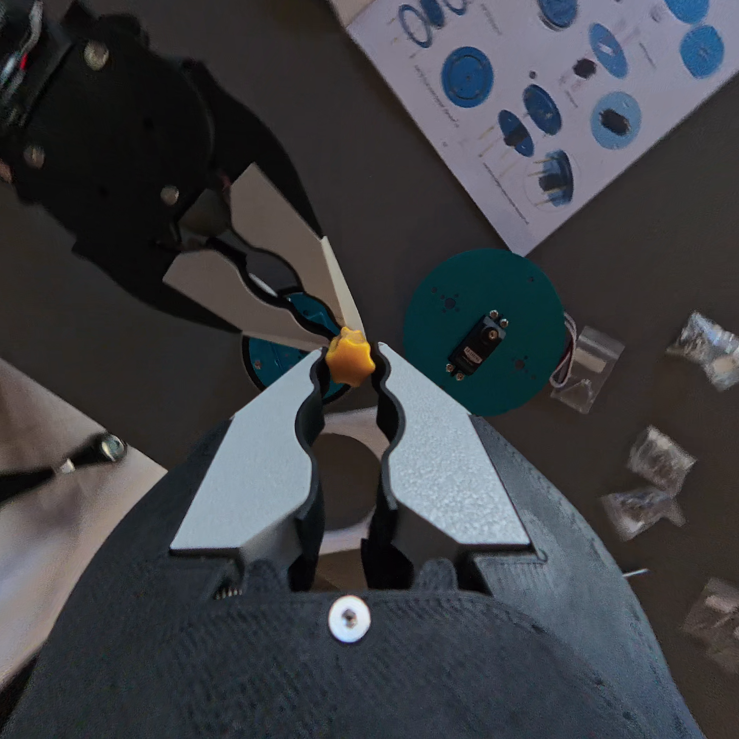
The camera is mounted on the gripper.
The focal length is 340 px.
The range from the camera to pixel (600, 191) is 28.5cm.
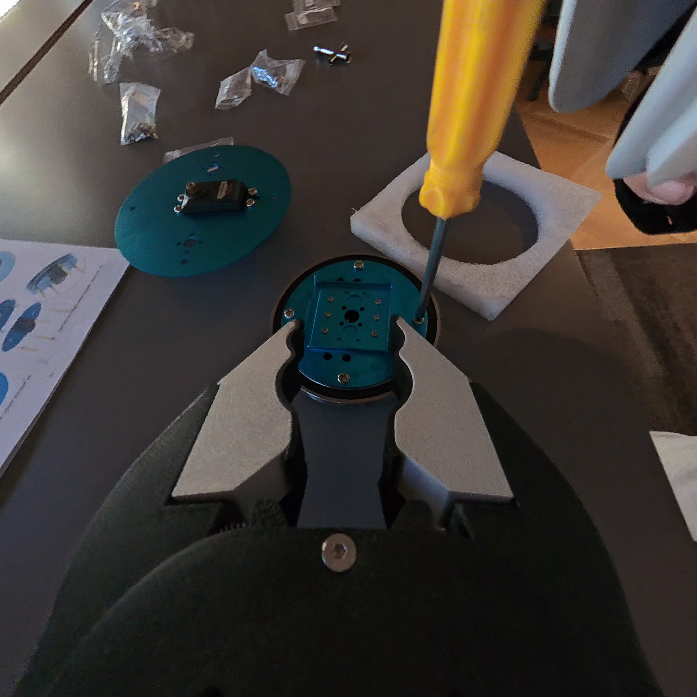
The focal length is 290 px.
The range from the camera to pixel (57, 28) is 45.4cm.
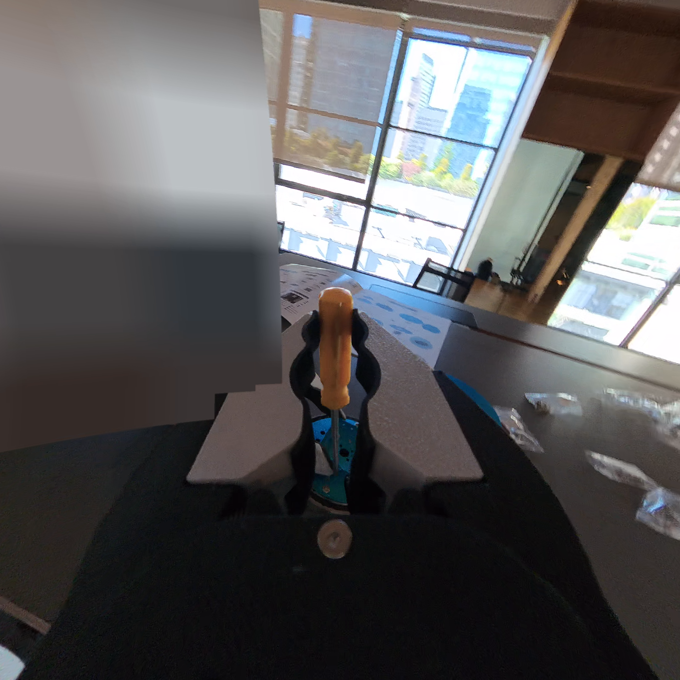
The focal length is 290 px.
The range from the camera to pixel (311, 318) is 12.4cm.
